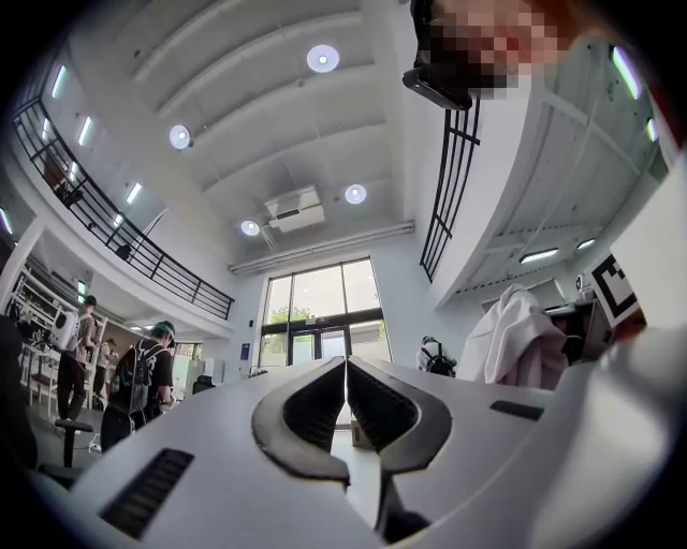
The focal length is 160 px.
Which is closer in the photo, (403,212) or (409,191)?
(409,191)

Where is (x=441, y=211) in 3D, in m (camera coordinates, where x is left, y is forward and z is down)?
(-1.754, 2.530, -1.164)

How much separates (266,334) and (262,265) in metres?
2.212

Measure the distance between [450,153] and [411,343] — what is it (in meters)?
3.633

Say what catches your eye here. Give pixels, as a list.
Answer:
- garment (516, 341)

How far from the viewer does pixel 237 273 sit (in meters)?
5.294

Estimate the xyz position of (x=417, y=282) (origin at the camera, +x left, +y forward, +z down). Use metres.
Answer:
(-1.898, 3.976, 0.152)

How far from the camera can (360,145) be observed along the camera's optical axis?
11.434 feet

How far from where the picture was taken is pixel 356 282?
4586 mm

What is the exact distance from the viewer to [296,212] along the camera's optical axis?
11.940 ft

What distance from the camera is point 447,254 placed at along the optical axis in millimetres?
2518

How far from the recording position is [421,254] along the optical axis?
4.356 m

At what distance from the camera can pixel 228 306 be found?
4669mm

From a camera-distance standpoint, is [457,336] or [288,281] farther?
[288,281]

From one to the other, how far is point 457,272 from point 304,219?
3880mm

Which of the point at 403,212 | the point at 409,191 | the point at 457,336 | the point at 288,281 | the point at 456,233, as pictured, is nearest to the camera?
the point at 456,233

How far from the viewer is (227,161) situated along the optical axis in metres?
3.391

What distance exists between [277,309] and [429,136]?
5556 mm
